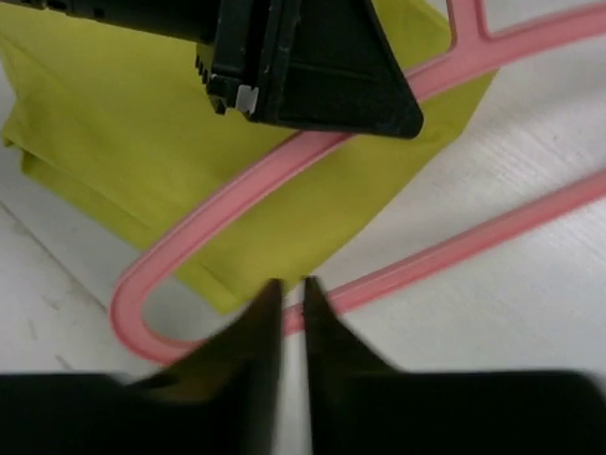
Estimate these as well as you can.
* **true distance the spot at (273, 19) to the spot at (440, 259) (m):** 0.224
* **camera range to the spot at (19, 134) (m):** 0.370
* **the spot at (244, 187) distance from the spot at (48, 203) (m):** 0.254
* **the spot at (48, 203) camera depth (m):** 0.401
* **distant one of the spot at (483, 24), the spot at (273, 19):** spot at (483, 24)
